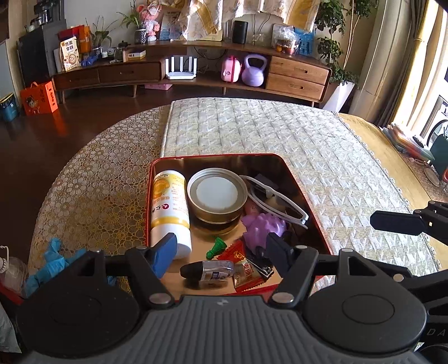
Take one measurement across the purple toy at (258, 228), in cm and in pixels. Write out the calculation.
Physical span ≈ 4.3 cm
Opposite edges: (244, 240), (274, 216)
Apparent span = sqrt((274 - 244)^2 + (240 - 216)^2) = 38 px
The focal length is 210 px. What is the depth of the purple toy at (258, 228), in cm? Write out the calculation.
Distance = focal length * physical span / apparent span = 210 * 4.3 / 38 = 23.8 cm
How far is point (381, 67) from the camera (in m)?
1.17
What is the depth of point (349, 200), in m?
0.33
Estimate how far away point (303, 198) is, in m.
0.24
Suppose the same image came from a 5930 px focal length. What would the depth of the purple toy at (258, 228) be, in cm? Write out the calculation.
Distance = focal length * physical span / apparent span = 5930 * 4.3 / 38 = 671.0 cm
